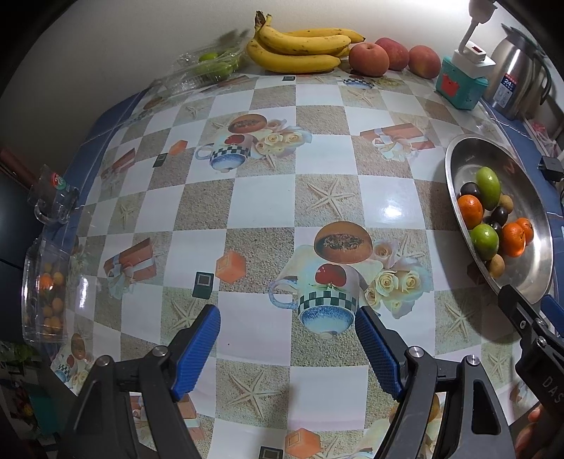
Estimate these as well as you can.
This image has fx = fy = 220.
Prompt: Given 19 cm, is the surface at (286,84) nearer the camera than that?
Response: no

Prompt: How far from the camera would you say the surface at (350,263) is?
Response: About 18.5 cm from the camera.

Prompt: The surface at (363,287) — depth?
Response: It's 17.7 cm away.

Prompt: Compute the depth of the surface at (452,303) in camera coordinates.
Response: Estimated at 16.0 cm.

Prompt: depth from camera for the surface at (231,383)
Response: The camera is 16.2 cm from the surface at (231,383).

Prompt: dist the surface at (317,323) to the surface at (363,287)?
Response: Estimated: 5.1 cm.

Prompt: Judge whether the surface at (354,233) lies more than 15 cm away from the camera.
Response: yes

